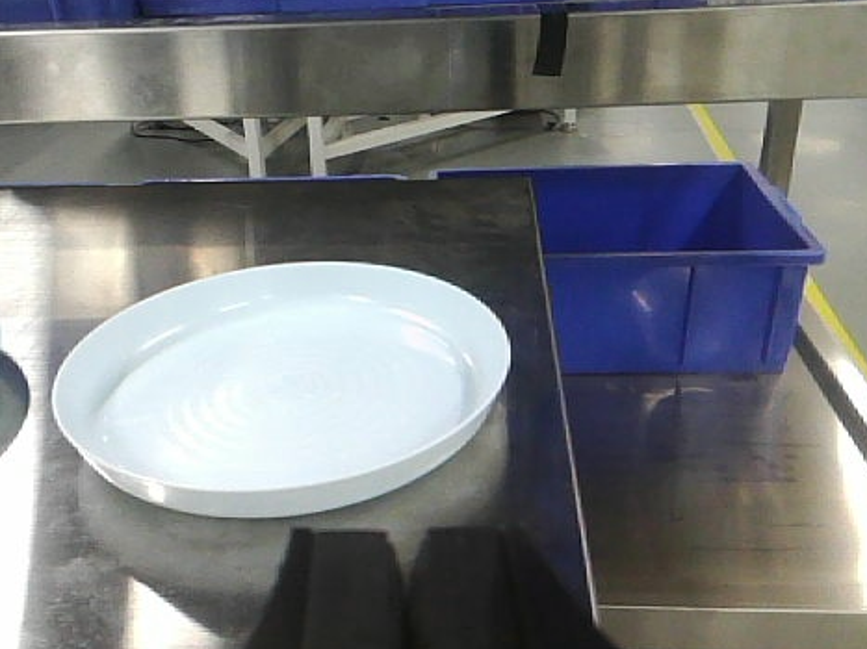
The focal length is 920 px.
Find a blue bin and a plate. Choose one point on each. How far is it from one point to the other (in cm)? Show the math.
Blue bin: pixel (674, 262), depth ≈ 110.3 cm
Plate: pixel (292, 388), depth ≈ 39.0 cm
Offset across the image ≈ 39.0 cm
Depth offset = 110.3 - 39.0 = 71.3 cm
Distance = √(offset across the image² + depth offset²) = √(39.0² + 71.3²) = 81.3 cm
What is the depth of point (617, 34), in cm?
56.1
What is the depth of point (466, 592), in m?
0.099
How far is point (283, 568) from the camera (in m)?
0.106
